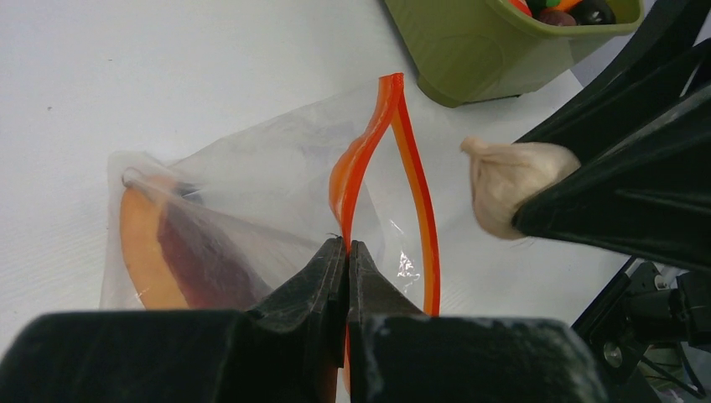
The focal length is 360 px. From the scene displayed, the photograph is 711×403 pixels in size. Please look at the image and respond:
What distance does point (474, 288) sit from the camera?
0.418 meters

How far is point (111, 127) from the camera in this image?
33.7cm

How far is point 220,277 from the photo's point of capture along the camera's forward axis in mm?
313

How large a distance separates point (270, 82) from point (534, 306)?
0.411m

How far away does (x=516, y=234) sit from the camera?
0.155 meters

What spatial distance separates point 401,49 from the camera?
514 millimetres

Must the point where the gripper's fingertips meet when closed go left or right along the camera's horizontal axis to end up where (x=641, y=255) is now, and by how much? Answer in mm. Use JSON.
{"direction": "right", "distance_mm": 115}

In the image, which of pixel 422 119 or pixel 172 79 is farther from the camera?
pixel 422 119

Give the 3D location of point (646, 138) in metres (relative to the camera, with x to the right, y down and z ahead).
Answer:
(0.103, -0.024, 0.129)

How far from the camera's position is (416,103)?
0.487 m

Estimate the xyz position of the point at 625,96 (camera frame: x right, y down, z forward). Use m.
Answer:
(0.123, -0.051, 0.167)

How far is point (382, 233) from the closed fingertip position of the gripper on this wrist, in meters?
0.248

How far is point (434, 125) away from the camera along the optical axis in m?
0.485

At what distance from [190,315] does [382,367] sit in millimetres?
19

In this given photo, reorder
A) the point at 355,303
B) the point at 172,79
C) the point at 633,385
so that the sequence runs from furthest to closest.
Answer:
the point at 633,385 > the point at 172,79 > the point at 355,303

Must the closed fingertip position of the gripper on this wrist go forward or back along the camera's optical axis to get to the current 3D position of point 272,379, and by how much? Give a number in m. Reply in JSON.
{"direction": "back", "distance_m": 0.101}

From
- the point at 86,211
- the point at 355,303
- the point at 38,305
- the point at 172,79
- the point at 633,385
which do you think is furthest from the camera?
the point at 633,385

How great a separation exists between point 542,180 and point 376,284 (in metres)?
0.090

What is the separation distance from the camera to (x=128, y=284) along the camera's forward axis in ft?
0.969

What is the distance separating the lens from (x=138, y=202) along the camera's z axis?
317 millimetres

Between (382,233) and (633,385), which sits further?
(633,385)

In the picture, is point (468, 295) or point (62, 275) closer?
point (62, 275)

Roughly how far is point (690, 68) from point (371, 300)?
0.185m

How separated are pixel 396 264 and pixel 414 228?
0.156 ft

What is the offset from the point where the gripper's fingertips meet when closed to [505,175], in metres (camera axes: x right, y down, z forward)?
(0.066, -0.029, 0.003)

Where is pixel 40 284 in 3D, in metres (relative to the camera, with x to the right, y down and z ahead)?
(-0.246, 0.060, 0.277)

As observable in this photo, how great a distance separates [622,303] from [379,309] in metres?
0.541
